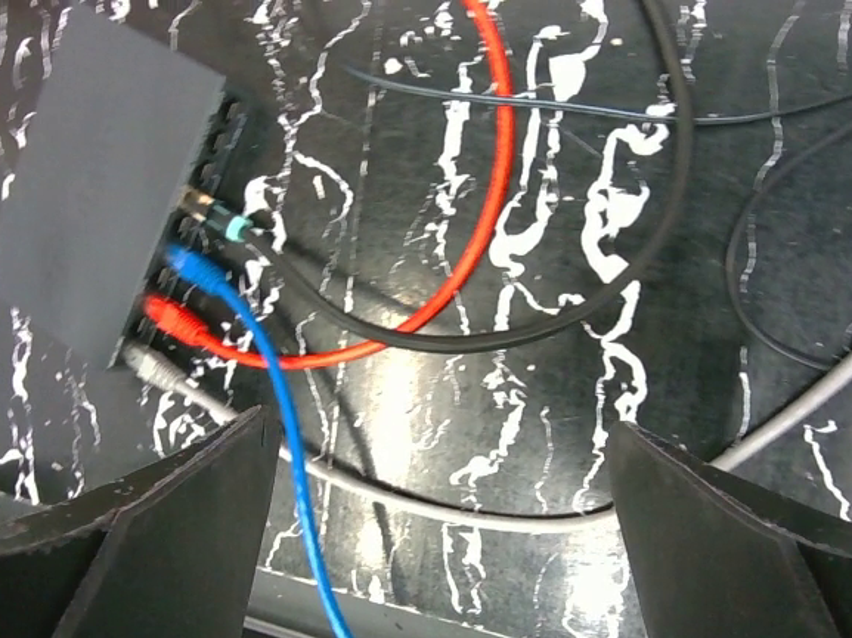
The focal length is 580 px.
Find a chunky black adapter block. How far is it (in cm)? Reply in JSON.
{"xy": [135, 124], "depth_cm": 27.6}
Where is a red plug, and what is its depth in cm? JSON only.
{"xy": [174, 318], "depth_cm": 28.8}
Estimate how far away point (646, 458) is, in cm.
12.1
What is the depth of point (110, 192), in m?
0.283
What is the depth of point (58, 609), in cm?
6.7
